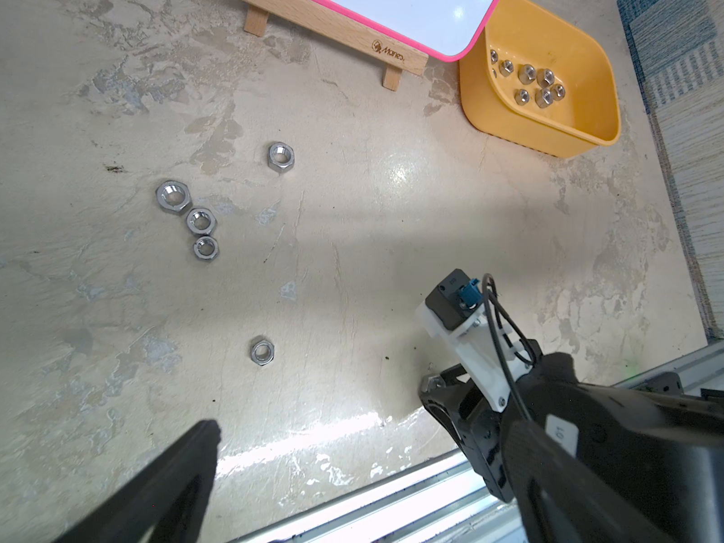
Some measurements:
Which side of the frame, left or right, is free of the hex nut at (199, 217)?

Right.

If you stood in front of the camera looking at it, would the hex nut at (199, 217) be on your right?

Yes.

